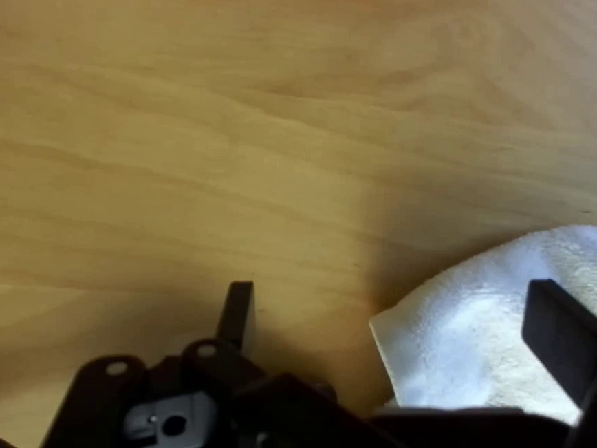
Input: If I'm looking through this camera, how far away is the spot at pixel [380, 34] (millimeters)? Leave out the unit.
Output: 201
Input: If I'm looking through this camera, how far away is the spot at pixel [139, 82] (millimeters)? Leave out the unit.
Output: 190
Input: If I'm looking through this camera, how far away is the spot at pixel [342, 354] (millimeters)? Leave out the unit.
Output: 227
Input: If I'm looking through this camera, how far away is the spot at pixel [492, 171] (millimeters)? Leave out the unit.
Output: 221
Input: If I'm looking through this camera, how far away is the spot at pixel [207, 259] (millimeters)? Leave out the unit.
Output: 208
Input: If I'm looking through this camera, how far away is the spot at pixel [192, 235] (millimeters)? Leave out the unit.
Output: 205
